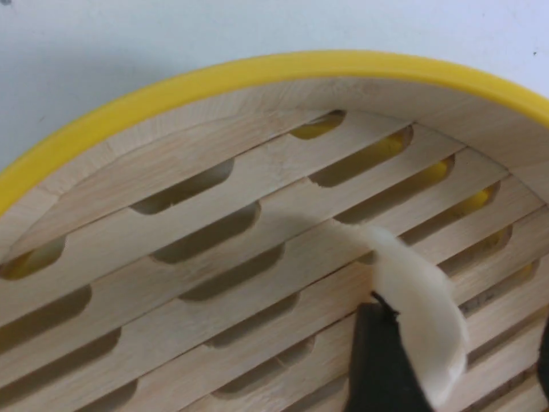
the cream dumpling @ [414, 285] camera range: 0.139 m
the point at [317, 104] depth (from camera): 0.144 m
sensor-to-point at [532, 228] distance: 0.161 m
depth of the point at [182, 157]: 0.138 m
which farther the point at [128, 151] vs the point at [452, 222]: the point at [452, 222]
